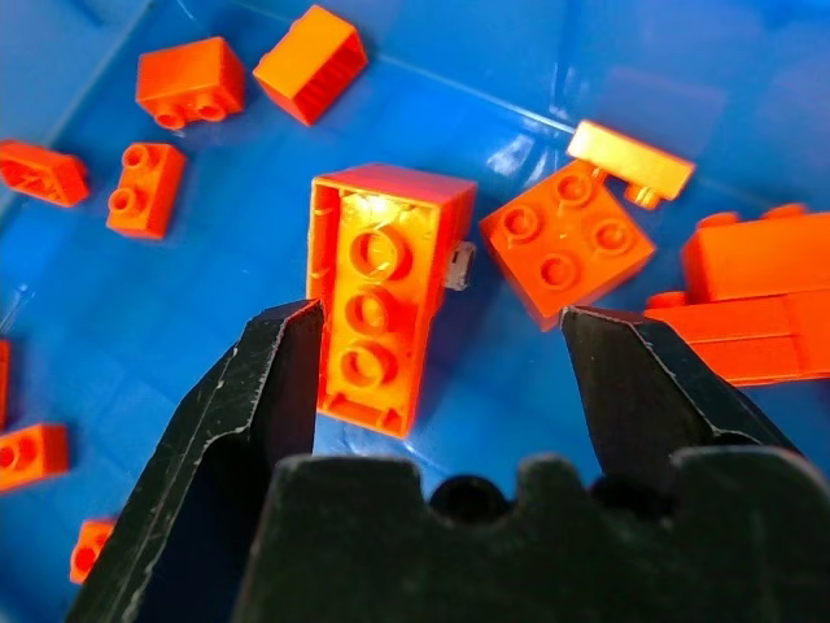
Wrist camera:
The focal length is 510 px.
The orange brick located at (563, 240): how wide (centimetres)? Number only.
3.4
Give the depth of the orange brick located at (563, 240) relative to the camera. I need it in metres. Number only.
0.130
